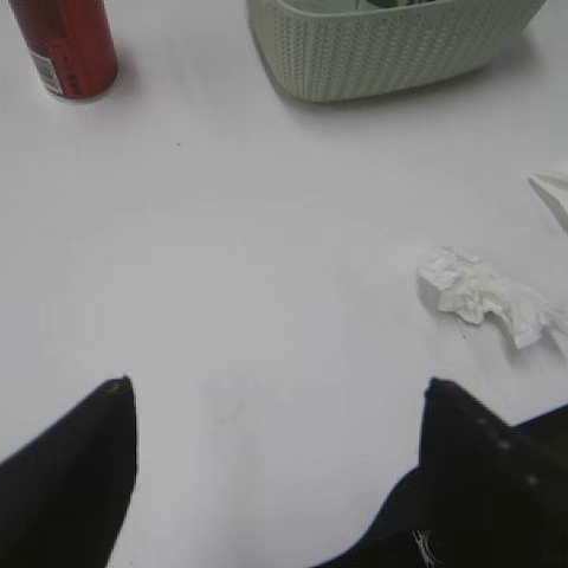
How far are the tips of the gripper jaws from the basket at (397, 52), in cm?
32.0 cm
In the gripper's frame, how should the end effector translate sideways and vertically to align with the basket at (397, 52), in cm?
right by 7.9 cm, up by 7.1 cm
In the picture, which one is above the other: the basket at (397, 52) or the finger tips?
the basket at (397, 52)
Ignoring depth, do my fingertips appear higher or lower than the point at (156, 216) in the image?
lower
